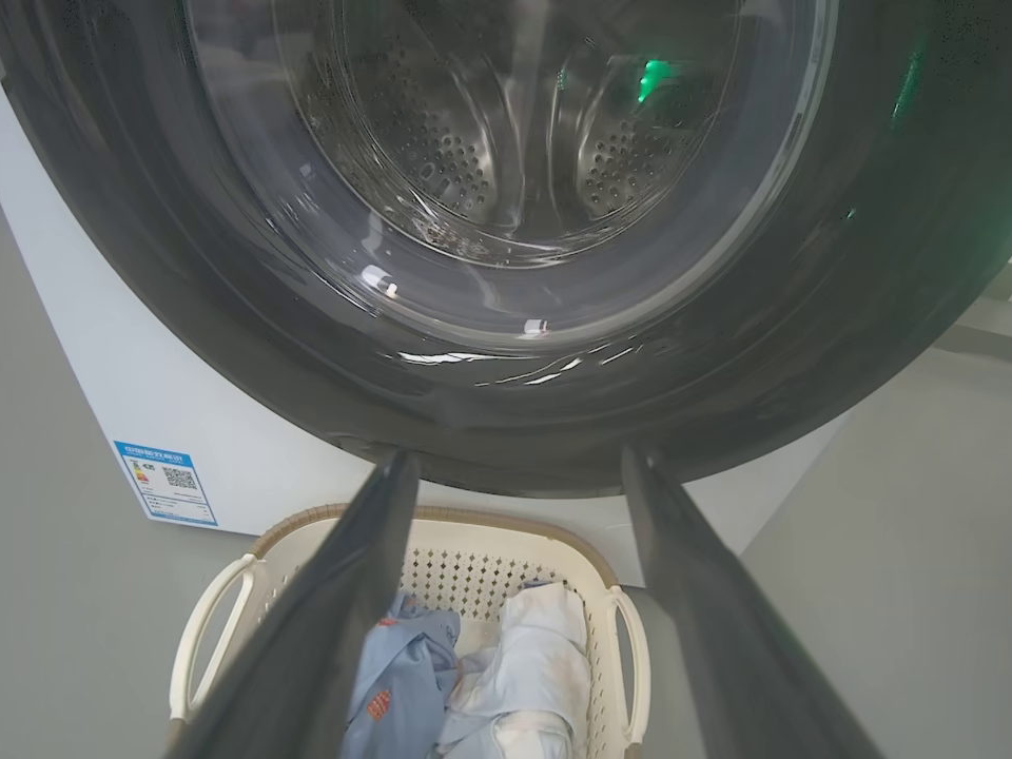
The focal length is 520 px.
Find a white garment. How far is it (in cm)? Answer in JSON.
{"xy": [523, 692], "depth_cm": 35.8}
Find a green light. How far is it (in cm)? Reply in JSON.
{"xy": [659, 72], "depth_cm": 27.9}
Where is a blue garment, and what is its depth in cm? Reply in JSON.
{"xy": [406, 667], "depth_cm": 34.3}
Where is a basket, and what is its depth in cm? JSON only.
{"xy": [477, 555], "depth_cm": 45.4}
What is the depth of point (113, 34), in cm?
23.5
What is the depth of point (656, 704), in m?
0.460
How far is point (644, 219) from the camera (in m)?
0.323
